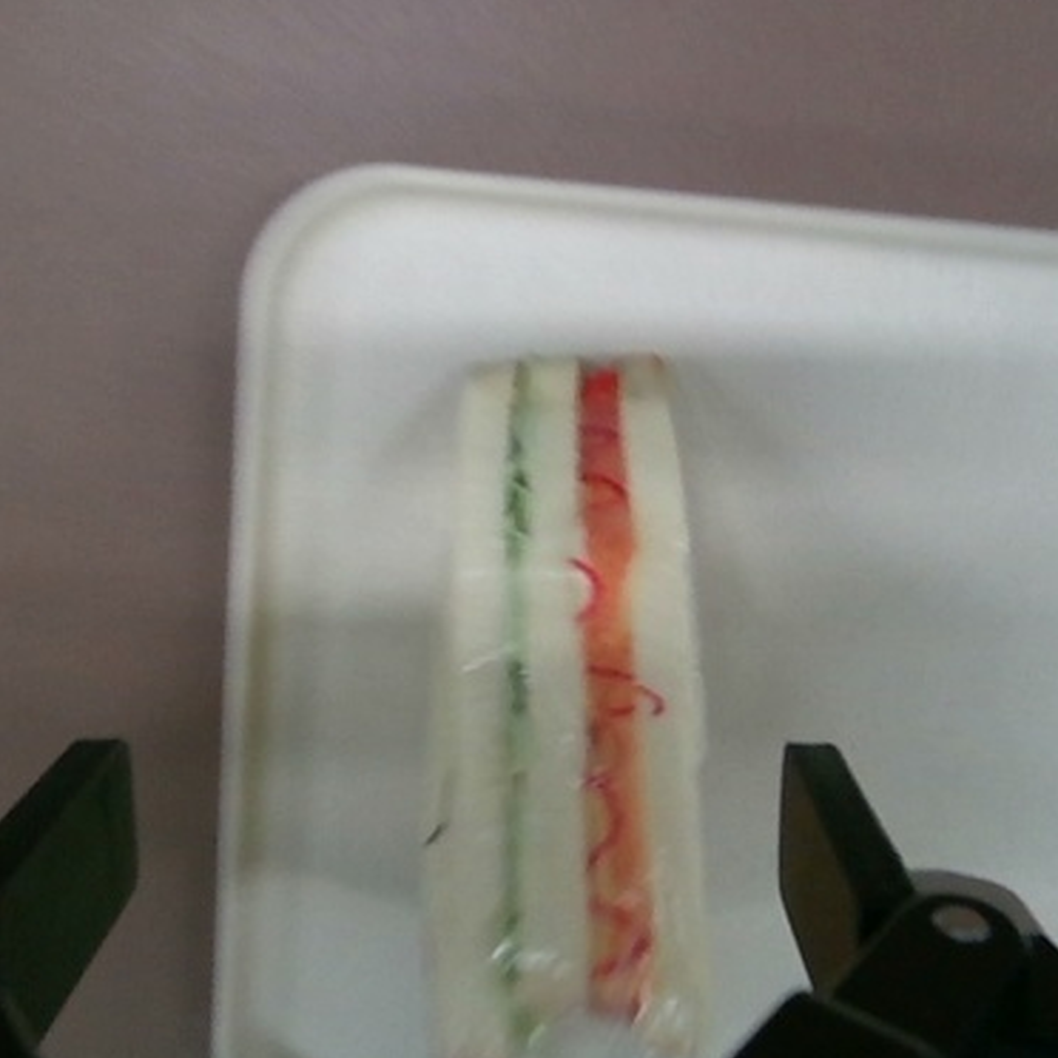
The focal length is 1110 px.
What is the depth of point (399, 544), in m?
0.28
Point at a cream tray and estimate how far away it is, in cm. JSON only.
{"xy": [1050, 561], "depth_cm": 28.8}
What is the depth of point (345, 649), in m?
0.28
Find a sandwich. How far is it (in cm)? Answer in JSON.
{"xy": [573, 672], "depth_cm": 21.7}
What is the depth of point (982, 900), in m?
0.11
